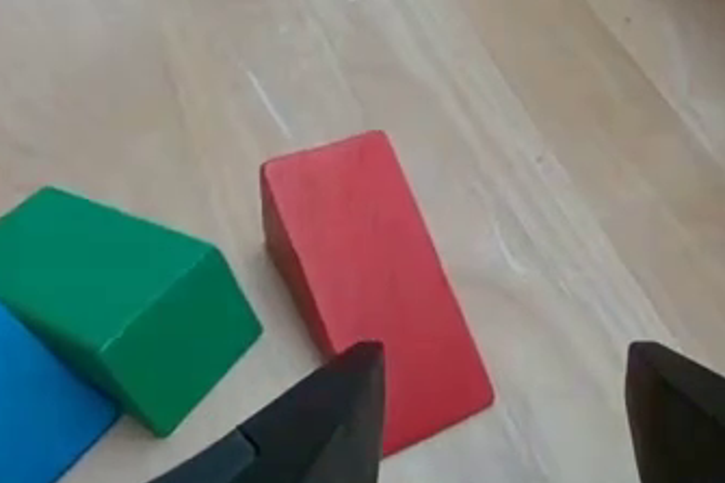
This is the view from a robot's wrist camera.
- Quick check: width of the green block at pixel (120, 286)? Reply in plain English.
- It measures about 2.9 centimetres.
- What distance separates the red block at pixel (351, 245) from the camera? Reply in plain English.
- About 14.7 centimetres from the camera.
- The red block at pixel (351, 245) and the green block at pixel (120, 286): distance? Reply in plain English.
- Somewhere around 4.5 centimetres.
